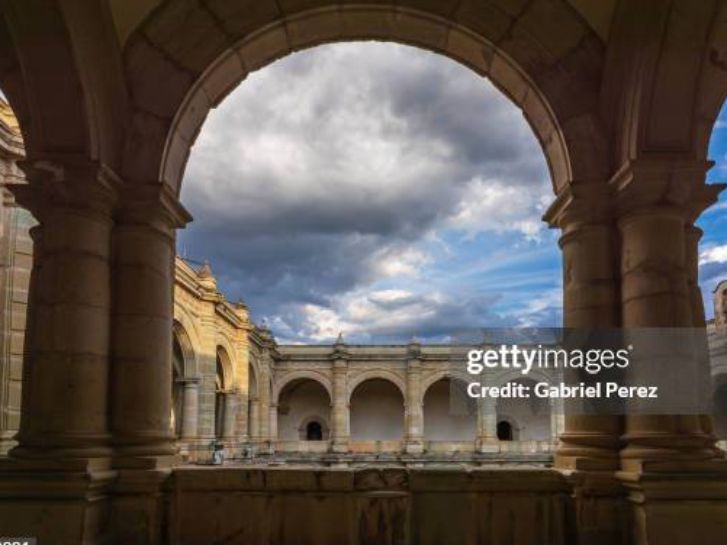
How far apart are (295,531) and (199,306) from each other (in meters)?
14.1

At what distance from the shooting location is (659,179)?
414 cm

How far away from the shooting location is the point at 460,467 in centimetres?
440

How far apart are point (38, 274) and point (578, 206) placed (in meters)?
3.22

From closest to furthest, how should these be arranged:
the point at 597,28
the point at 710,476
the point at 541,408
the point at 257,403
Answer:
1. the point at 710,476
2. the point at 597,28
3. the point at 257,403
4. the point at 541,408

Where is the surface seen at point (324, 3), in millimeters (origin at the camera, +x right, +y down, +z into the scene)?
(-253, -1737, 4756)

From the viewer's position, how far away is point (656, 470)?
12.6ft

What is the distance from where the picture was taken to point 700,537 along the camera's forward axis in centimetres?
382

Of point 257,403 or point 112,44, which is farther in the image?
point 257,403

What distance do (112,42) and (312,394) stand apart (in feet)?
98.5

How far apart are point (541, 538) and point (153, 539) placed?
7.33 ft

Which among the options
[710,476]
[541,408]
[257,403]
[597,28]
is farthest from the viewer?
[541,408]

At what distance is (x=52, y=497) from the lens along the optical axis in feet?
12.8

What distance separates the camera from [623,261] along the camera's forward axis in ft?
14.1

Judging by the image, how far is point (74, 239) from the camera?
13.8ft

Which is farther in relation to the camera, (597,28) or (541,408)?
(541,408)

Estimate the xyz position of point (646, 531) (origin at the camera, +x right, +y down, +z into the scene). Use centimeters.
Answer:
(148, 135, 384)

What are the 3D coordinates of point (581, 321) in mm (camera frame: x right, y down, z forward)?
(1302, 291, 4395)

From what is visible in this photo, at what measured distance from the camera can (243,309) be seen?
73.6ft

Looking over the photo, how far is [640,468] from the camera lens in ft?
12.8

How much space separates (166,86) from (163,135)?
0.32m

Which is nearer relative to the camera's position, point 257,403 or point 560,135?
point 560,135

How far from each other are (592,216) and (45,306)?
3234mm
